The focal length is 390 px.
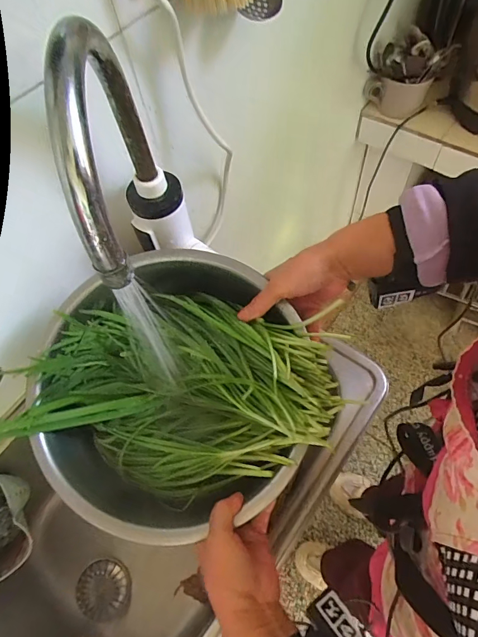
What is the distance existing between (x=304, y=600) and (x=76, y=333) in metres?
1.097

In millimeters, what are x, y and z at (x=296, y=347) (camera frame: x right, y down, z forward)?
(53, 27, 366)

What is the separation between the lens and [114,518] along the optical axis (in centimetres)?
36.8

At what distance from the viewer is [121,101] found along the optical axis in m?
0.348

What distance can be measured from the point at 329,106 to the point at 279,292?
0.971 meters

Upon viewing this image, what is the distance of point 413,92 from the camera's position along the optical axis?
2.927ft

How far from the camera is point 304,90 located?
1087mm

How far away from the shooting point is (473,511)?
0.201 metres

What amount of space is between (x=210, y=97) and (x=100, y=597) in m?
1.151

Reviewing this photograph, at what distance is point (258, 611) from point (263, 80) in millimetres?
1138

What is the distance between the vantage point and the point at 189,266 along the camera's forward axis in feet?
1.438

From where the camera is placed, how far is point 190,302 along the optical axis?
450mm

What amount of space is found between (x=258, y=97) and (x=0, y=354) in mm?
977

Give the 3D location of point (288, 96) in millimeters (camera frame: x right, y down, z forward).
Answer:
(140, -623, 1101)

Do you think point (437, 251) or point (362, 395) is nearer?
point (437, 251)

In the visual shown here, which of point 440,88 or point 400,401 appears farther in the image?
point 400,401

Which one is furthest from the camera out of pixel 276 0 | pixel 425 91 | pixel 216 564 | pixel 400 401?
pixel 400 401

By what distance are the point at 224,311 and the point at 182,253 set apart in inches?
3.11

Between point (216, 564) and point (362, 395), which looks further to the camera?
point (362, 395)

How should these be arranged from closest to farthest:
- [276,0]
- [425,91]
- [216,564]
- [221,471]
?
[216,564] < [221,471] < [276,0] < [425,91]

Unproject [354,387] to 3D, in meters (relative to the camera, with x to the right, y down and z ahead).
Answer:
(0.147, 0.088, 0.501)

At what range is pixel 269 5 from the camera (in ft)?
1.553

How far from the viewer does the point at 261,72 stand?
3.365ft
